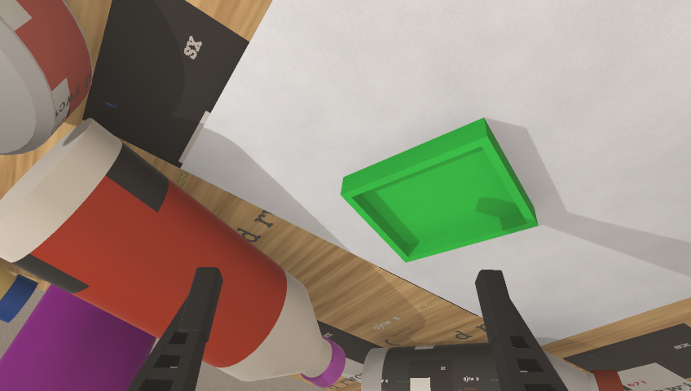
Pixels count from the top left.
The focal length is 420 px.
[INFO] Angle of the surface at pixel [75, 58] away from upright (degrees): 0
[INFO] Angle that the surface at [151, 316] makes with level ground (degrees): 15
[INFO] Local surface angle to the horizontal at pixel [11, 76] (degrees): 0
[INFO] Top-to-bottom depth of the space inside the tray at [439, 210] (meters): 0.008
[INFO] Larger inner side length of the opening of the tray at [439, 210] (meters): 0.062
